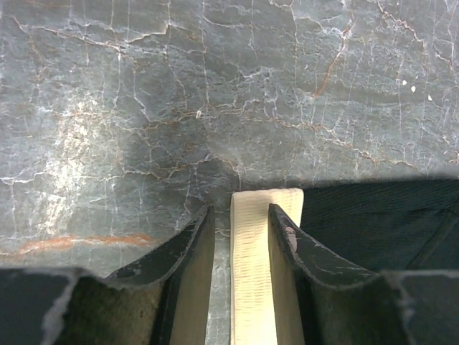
Q: lateral offset of the beige waistband seen at column 251, row 287 from the end effector's fingertips. [centimeters] Tell me briefly. Estimate: 0.5 cm right.
Give me the depth of the beige waistband seen at column 251, row 287. [centimeters] Tell me briefly. 16.3 cm from the camera.
